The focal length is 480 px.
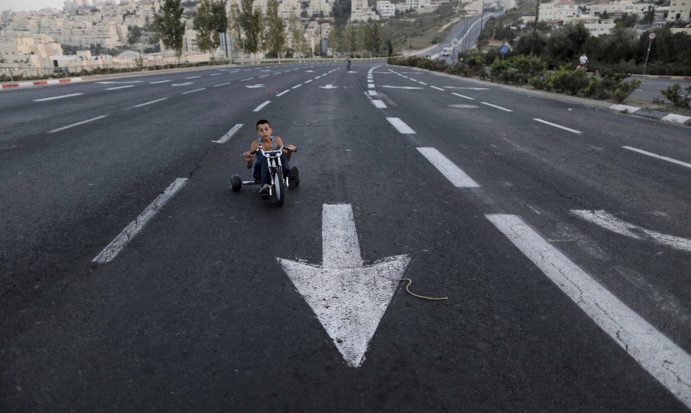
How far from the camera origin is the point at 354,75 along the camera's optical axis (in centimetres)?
3491

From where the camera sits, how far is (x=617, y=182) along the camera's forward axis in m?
6.54

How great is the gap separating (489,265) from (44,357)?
315cm

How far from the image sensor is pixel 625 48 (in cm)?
4278

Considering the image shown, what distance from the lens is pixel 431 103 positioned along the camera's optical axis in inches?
625

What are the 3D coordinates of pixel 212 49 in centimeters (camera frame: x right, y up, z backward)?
(-1789, 2113, -6419)

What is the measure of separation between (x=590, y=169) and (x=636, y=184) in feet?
2.82

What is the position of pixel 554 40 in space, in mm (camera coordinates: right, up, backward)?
(21336, 16955, -48688)

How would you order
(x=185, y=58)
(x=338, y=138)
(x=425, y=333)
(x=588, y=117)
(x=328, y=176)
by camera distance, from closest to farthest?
1. (x=425, y=333)
2. (x=328, y=176)
3. (x=338, y=138)
4. (x=588, y=117)
5. (x=185, y=58)

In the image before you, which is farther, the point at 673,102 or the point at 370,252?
the point at 673,102

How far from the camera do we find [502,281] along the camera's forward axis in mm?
3625

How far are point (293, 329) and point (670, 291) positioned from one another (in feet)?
9.13

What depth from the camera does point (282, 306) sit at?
10.7 feet

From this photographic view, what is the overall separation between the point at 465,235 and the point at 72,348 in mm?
3268

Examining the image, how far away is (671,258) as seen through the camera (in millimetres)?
4094

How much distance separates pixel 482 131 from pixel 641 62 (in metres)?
39.5

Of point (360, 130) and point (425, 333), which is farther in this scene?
point (360, 130)

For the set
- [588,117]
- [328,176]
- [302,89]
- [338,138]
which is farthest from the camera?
[302,89]

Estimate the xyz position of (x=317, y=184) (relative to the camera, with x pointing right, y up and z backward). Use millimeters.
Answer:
(-372, 294, -6273)

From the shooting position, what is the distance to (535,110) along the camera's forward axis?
14.9 meters

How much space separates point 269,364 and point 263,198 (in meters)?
3.20

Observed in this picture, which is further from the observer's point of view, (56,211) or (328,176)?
(328,176)

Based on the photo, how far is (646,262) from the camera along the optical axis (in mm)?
4004
